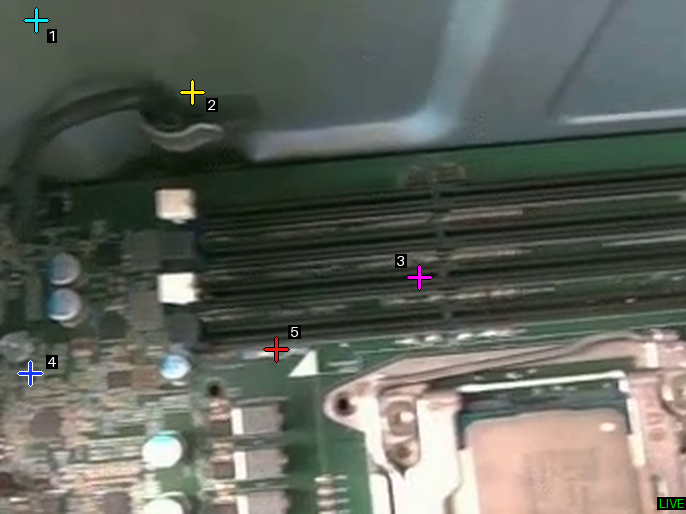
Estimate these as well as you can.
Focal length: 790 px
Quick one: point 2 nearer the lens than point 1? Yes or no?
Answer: No.
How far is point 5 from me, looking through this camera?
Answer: 19.7 cm.
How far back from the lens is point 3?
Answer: 19.9 cm.
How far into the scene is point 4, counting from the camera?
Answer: 19.6 cm.
